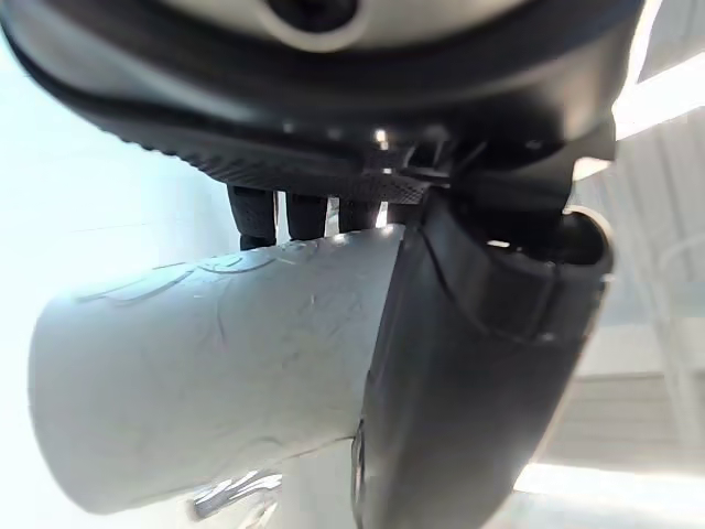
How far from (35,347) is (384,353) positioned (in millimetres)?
85

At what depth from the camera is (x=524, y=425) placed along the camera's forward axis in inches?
2.39

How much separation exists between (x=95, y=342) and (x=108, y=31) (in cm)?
7.3

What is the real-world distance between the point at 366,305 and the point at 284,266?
2.8cm

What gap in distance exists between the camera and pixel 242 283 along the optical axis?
0.09m

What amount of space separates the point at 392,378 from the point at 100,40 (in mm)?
67

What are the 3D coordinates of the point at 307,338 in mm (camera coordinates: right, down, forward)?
(-16, 17, 88)

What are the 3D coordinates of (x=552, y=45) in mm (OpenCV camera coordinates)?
(23, -29, 42)

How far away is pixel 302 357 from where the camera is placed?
0.09m

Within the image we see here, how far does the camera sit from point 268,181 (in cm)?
7.7

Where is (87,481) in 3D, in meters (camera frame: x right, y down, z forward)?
(-0.063, 0.046, 0.075)

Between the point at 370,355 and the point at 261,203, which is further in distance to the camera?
the point at 261,203

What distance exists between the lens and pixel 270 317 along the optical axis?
90 mm

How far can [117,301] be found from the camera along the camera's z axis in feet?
0.29

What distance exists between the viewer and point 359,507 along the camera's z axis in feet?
0.28

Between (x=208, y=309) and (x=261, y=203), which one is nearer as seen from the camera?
(x=208, y=309)

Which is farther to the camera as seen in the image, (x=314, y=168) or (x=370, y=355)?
(x=370, y=355)

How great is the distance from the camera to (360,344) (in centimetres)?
8.6

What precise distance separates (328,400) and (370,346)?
0.69 inches

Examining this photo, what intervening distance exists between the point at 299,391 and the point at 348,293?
0.03 meters

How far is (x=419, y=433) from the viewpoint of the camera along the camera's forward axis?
66 mm

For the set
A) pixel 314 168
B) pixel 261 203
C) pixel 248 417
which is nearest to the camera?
pixel 314 168

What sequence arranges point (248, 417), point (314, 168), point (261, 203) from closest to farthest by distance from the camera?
point (314, 168) → point (248, 417) → point (261, 203)
